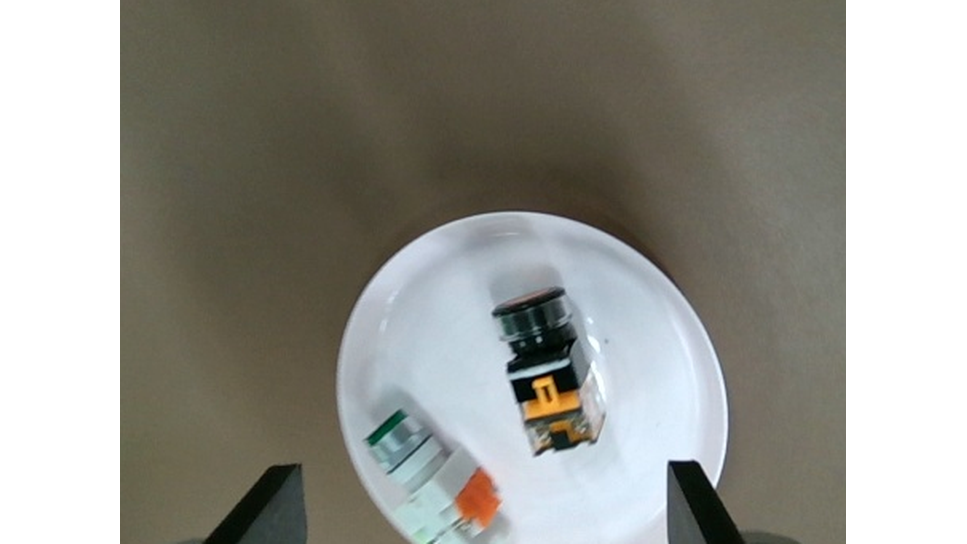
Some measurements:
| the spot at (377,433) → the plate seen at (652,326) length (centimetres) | 13.6 |
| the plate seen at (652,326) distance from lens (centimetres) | 27.0 |
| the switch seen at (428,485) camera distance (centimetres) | 28.7 |
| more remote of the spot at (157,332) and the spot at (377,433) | spot at (157,332) |
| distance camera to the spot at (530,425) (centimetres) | 26.4 |
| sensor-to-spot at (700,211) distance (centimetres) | 26.3 |
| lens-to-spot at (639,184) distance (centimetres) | 26.9 |
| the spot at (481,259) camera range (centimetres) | 28.7 |
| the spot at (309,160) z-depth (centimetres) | 31.7 |
